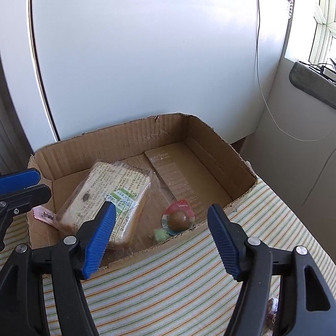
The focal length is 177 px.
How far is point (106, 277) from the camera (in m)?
0.16
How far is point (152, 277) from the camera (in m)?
0.16
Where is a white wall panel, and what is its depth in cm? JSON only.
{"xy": [144, 51], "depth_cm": 21.0}
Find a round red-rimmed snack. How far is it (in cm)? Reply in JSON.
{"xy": [177, 218], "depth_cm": 20.1}
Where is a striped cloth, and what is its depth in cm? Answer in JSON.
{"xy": [187, 266], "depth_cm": 17.4}
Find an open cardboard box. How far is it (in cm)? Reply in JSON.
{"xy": [216, 139], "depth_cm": 24.8}
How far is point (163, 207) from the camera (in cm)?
22.5
